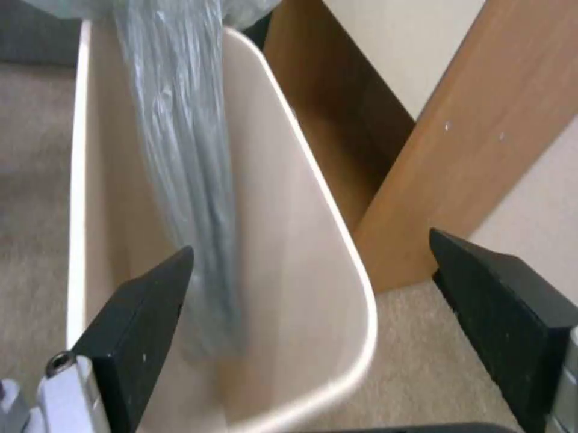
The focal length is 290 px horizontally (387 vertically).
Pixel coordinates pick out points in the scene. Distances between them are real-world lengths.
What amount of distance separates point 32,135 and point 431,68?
0.637 metres

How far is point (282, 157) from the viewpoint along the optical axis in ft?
0.813

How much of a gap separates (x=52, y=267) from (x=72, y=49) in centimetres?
34.7

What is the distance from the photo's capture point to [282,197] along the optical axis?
9.96 inches

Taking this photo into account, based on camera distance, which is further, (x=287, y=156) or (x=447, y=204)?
(x=447, y=204)

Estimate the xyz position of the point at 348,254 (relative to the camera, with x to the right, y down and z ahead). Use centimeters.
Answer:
(3.7, 1.7, 18.6)

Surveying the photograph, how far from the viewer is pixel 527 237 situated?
0.523 metres

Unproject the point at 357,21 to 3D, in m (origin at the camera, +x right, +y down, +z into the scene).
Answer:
(0.089, -0.194, 0.384)

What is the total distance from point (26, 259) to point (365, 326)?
48.0cm

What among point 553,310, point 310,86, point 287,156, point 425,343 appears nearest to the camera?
point 553,310

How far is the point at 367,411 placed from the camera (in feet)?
1.578

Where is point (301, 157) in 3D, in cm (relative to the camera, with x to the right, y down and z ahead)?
(0.9, -3.4, 22.5)

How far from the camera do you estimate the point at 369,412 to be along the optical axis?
481 mm

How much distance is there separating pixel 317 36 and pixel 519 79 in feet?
1.358

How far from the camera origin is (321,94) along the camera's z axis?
0.752 metres

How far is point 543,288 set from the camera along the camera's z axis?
8.2 cm

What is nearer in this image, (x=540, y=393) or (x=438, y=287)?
(x=540, y=393)

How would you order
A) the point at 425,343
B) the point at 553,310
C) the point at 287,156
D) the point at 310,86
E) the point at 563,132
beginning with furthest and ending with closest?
the point at 310,86
the point at 425,343
the point at 563,132
the point at 287,156
the point at 553,310

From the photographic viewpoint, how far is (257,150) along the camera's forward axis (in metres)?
0.286

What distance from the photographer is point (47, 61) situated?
1.835ft

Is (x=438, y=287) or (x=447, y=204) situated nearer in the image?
(x=447, y=204)

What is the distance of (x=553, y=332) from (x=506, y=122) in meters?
0.408
